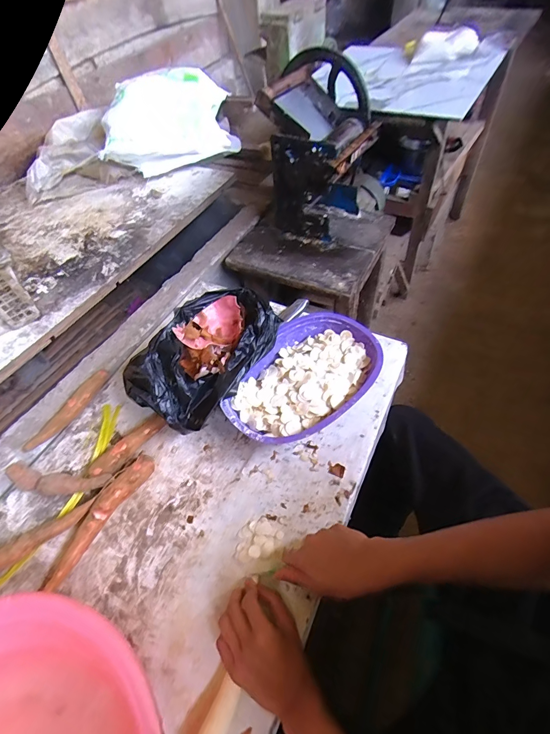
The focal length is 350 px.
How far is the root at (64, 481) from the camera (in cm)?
59.8
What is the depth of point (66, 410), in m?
0.678
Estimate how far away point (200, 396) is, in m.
0.599
